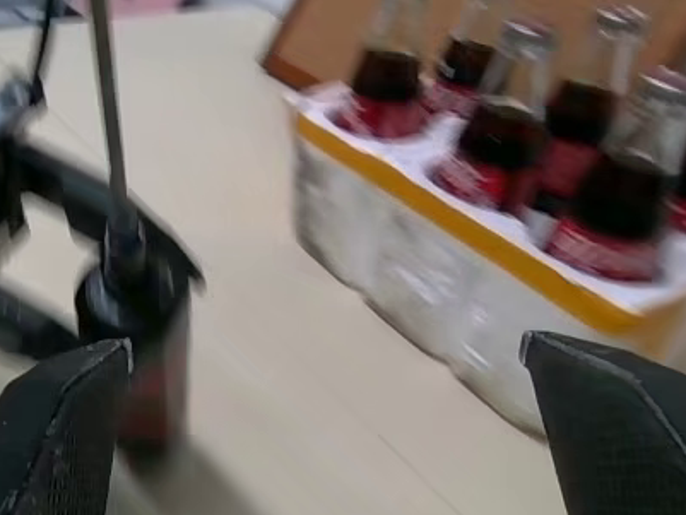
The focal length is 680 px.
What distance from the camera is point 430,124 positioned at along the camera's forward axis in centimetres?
43.4

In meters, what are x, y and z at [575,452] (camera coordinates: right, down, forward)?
(0.030, 0.026, 0.091)

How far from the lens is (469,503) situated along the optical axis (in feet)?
1.080

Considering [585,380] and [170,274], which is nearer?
[585,380]

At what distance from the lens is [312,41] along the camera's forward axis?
0.684 meters

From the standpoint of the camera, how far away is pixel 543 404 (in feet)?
0.337

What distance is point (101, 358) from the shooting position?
8.5cm

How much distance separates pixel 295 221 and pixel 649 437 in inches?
15.71

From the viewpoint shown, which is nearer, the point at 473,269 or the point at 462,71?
the point at 473,269

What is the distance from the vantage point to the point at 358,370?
1.292 feet

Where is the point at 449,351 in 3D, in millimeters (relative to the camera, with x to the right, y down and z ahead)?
(61, 56, 402)

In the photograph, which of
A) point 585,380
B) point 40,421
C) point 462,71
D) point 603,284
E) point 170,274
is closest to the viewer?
point 40,421

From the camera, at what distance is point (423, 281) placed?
0.397 metres

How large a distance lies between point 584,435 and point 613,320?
0.790 feet

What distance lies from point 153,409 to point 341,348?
17.1cm

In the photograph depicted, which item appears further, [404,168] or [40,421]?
[404,168]

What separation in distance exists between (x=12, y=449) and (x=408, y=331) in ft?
1.204

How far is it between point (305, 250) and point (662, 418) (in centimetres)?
40.8

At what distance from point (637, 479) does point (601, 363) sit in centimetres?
1.5

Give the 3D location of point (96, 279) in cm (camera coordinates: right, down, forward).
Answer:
(-7.4, 0.7, 19.5)

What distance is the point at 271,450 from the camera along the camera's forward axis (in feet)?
1.082

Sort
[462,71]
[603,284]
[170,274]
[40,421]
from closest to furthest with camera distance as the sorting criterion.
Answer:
1. [40,421]
2. [170,274]
3. [603,284]
4. [462,71]

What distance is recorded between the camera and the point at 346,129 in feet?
1.361
